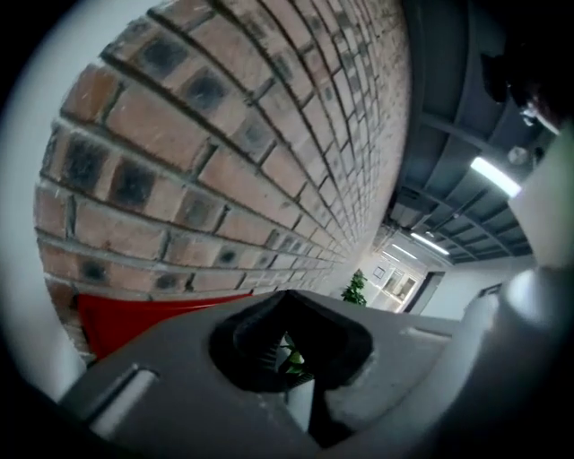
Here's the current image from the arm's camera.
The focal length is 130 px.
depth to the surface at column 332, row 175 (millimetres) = 350
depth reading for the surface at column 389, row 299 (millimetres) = 3926
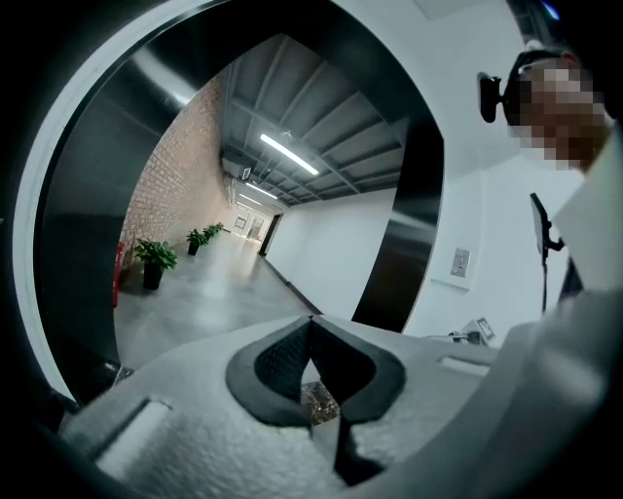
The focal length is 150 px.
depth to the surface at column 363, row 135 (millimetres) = 1763
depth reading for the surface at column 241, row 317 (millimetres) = 1798
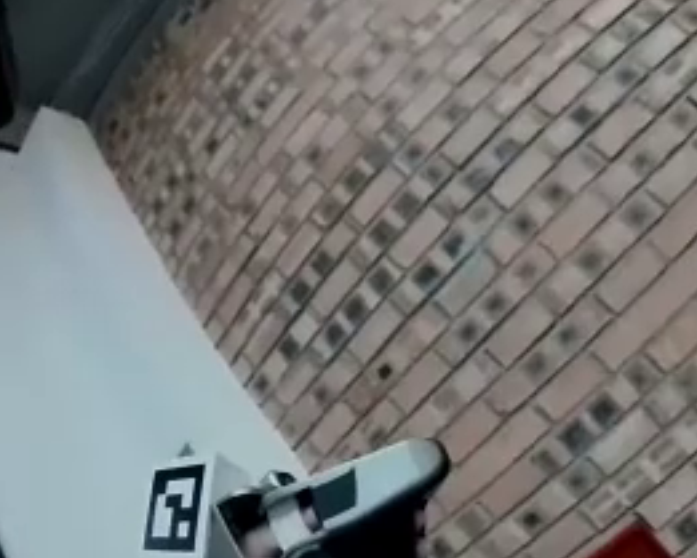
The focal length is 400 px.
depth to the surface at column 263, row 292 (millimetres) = 883
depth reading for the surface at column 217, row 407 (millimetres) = 821
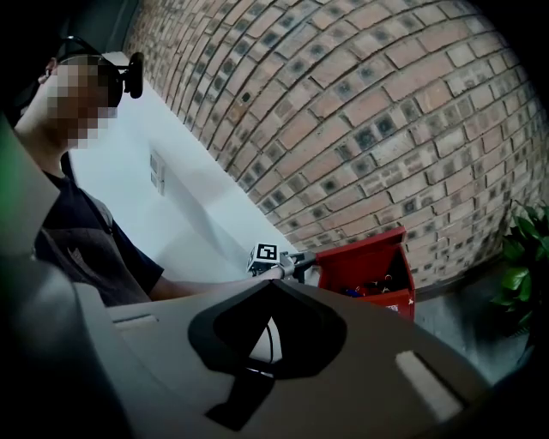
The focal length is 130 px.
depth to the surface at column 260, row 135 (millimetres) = 358
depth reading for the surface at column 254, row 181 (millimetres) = 471
